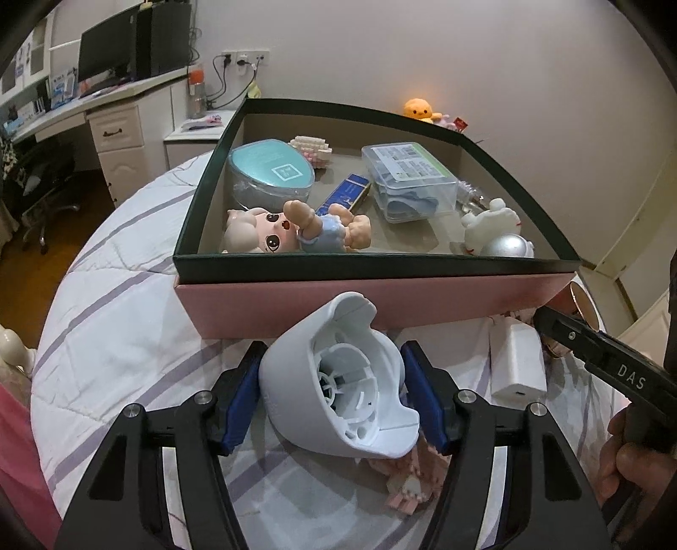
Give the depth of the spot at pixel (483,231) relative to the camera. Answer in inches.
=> Estimated at 6.7 in.
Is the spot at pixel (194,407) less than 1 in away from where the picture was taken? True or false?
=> False.
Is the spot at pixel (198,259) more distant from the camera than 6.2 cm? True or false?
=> True.
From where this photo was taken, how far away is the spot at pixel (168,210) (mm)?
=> Somewhere near 172 mm.
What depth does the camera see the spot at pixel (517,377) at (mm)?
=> Depth: 115 mm.
